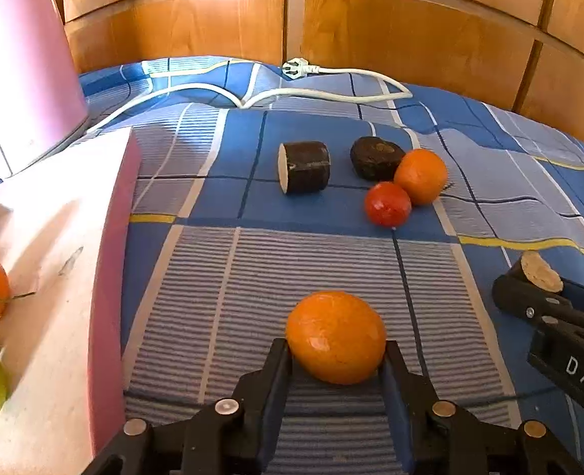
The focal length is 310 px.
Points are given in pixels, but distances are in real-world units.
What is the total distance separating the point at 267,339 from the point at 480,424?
91mm

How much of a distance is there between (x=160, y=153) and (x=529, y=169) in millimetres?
355

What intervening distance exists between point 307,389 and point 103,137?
0.758 feet

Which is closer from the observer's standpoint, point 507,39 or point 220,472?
point 220,472

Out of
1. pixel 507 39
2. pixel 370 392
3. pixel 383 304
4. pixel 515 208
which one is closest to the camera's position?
pixel 370 392

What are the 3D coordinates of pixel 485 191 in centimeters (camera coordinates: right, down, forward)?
(15.5, -4.1, 21.5)

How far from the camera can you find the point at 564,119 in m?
0.378

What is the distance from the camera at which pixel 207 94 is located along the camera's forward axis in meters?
0.347

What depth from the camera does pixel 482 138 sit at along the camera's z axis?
0.287 meters

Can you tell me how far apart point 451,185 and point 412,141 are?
0.063m

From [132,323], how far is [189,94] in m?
0.309

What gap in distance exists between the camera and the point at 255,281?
151mm

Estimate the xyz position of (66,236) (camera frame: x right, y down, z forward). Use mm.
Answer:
(-153, -5, 170)

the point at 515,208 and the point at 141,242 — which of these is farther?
the point at 515,208

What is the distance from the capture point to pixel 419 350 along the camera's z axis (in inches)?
4.80

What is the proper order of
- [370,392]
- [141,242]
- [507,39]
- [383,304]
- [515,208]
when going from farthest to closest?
[507,39] → [515,208] → [141,242] → [383,304] → [370,392]

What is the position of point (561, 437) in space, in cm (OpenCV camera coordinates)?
(12.0, 8.9, 7.7)

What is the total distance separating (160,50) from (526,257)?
19.38 inches

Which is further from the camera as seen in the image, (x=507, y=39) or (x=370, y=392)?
(x=507, y=39)

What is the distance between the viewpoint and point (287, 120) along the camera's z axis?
253mm

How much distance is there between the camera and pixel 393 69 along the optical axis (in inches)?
15.19

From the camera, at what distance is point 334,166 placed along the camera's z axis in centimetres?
22.4

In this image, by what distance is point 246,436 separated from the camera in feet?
0.217
